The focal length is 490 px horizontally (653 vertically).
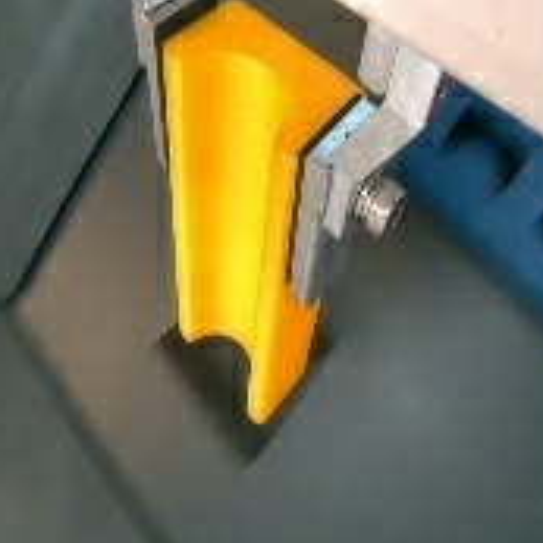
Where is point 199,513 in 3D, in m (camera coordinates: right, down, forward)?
(-0.070, 0.175, 0.460)

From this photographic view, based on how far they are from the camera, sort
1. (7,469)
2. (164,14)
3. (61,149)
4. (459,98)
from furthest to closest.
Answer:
1. (61,149)
2. (7,469)
3. (459,98)
4. (164,14)

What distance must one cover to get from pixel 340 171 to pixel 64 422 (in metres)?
0.464

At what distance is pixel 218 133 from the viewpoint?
143 millimetres

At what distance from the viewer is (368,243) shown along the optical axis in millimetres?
434

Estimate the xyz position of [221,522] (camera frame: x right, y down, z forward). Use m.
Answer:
(-0.048, 0.178, 0.454)

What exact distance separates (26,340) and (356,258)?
36.2 centimetres

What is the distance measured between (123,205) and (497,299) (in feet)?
1.152

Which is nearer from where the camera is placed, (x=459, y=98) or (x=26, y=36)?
(x=459, y=98)

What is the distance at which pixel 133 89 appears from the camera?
1.650 feet

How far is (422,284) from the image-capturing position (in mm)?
421

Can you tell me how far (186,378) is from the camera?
0.433 meters

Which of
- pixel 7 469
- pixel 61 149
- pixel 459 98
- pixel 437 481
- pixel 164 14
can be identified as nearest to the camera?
pixel 164 14

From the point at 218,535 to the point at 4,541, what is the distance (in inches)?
7.81

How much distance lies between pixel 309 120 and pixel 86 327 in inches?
17.34

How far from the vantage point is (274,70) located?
12.9 centimetres

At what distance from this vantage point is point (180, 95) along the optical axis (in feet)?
0.436

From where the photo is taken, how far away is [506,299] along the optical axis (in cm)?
40.5

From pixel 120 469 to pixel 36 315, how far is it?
0.163m

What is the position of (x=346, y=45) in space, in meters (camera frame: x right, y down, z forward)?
(0.065, -0.150, 0.448)

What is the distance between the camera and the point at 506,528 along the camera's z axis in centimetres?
39.5

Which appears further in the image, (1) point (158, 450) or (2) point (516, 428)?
(1) point (158, 450)

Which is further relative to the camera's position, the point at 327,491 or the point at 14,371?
the point at 14,371
